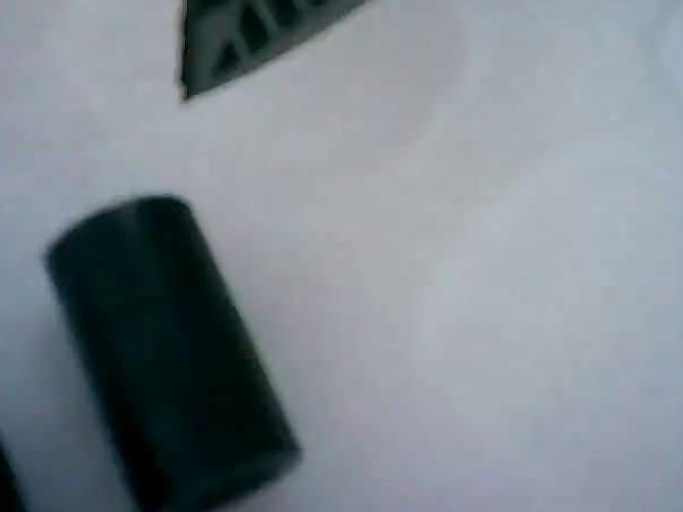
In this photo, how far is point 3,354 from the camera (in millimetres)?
193

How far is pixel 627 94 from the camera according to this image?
14.2 cm

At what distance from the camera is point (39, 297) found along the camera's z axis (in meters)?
0.181

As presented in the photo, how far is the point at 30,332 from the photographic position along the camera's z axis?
0.188m

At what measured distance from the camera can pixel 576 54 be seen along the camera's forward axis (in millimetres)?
138

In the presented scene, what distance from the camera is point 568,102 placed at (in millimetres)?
144

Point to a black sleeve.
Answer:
(167,352)

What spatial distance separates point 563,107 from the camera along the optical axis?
145 mm
